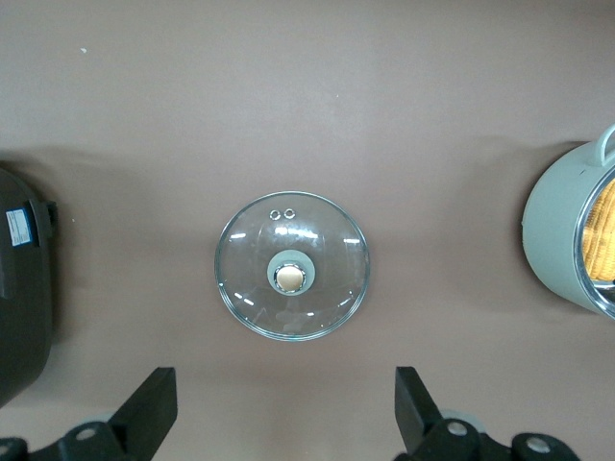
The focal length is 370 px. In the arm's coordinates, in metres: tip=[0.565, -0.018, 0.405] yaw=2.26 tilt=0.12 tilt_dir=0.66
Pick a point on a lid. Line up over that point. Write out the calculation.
Lid: pixel (293, 258)
Going straight down, the gripper lands at: (304, 218)
Error right in the picture ≈ -0.018 m
Error up in the picture ≈ -0.056 m
Picture right, in the arm's axes = (cos(yaw), sin(yaw)) = (cos(2.26), sin(2.26)) = (-0.636, 0.772)
Picture up, in the arm's axes = (-sin(yaw), cos(yaw)) = (-0.772, -0.636)
Move = error right · picture right + error up · picture up = -0.018 · (-0.636, 0.772) + (-0.056) · (-0.772, -0.636) = (0.055, 0.022) m
Goal = tip + move = (0.565, -0.018) + (0.055, 0.022) = (0.620, 0.004) m
Length of the move = √(0.055² + 0.022²) = 0.059 m
Lined up before the move (within 0.02 m)? 0.059 ≥ 0.02, so no
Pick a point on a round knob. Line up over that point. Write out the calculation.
Round knob: pixel (289, 278)
Going straight down, the gripper lands at: (304, 218)
Error right in the picture ≈ -0.022 m
Error up in the picture ≈ -0.079 m
Picture right, in the arm's axes = (cos(yaw), sin(yaw)) = (cos(2.26), sin(2.26)) = (-0.636, 0.772)
Picture up, in the arm's axes = (-sin(yaw), cos(yaw)) = (-0.772, -0.636)
Move = error right · picture right + error up · picture up = -0.022 · (-0.636, 0.772) + (-0.079) · (-0.772, -0.636) = (0.075, 0.033) m
Goal = tip + move = (0.565, -0.018) + (0.075, 0.033) = (0.640, 0.015) m
Length of the move = √(0.075² + 0.033²) = 0.082 m
Lined up before the move (within 0.02 m)? 0.082 ≥ 0.02, so no
